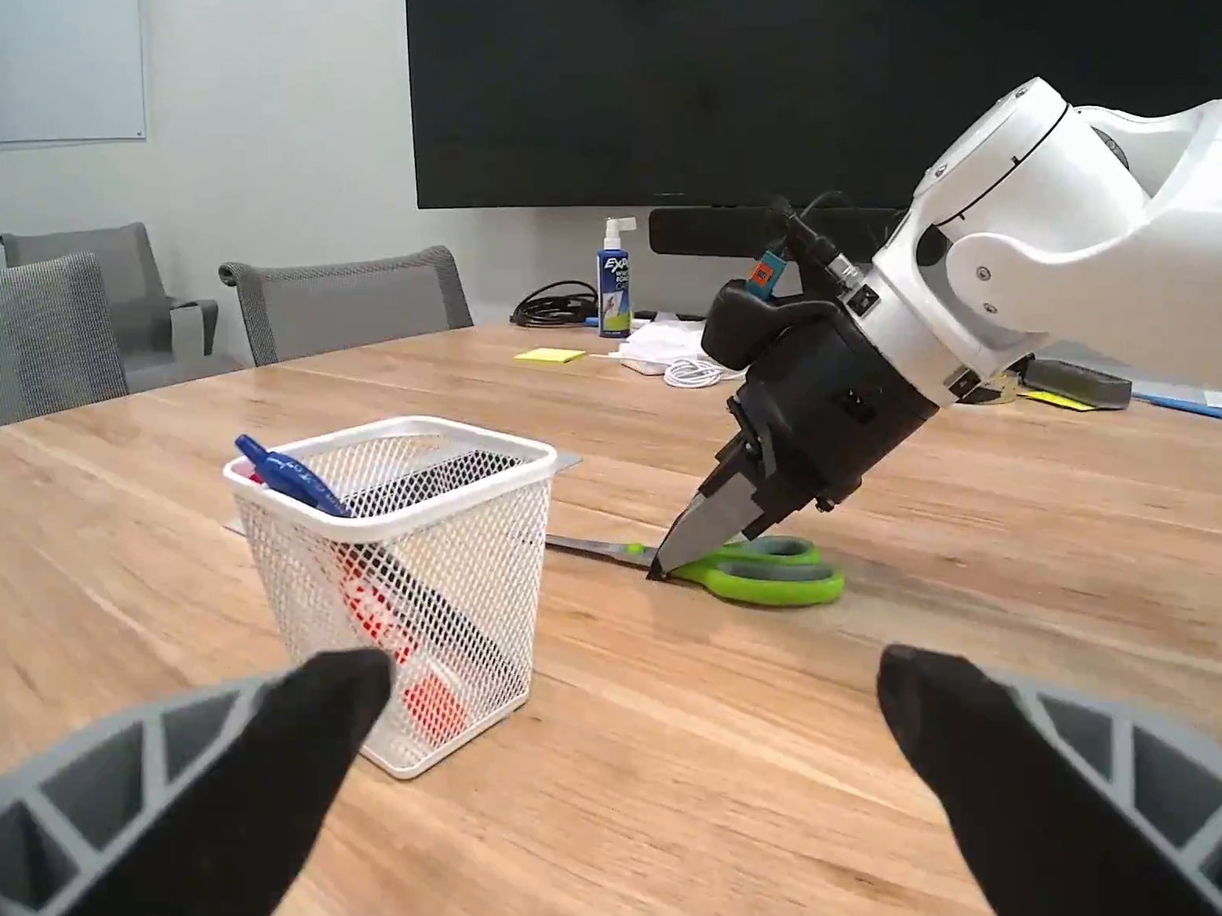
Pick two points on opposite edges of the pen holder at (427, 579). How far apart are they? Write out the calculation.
Physical size ≈ 13.6 cm
Opposite edges: (376, 423), (481, 730)
Size in the image = √((481 − 376)² + (730 − 423)²) = 324 px
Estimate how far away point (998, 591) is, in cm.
41.3
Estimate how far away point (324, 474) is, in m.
0.308
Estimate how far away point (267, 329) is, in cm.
107.3
